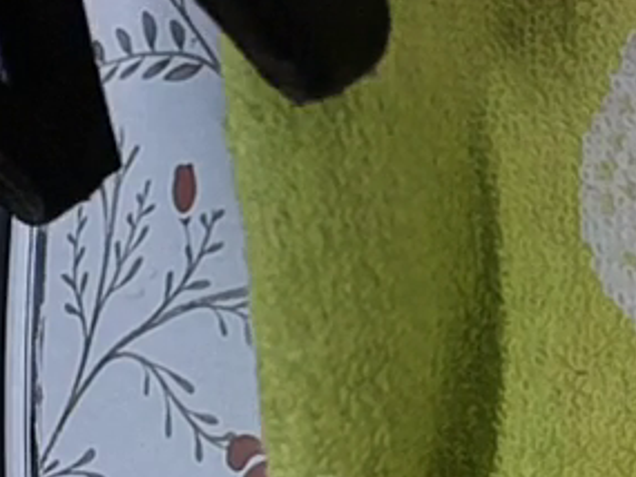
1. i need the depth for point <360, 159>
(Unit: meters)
approx. 0.083 meters
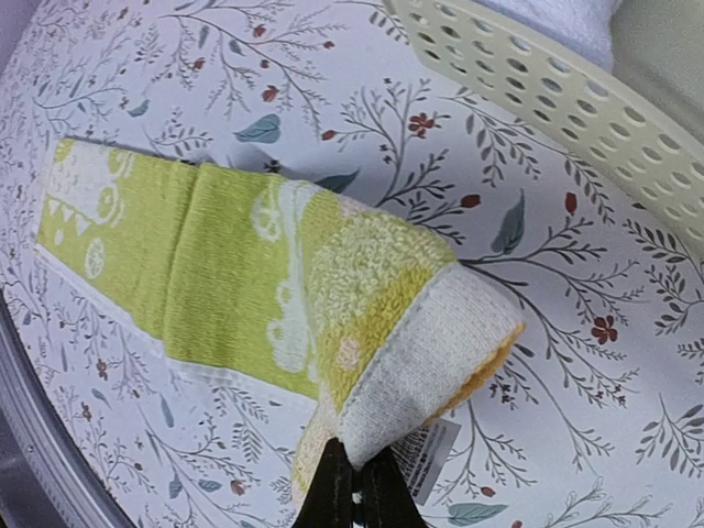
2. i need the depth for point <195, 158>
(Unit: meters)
approx. 0.229 meters
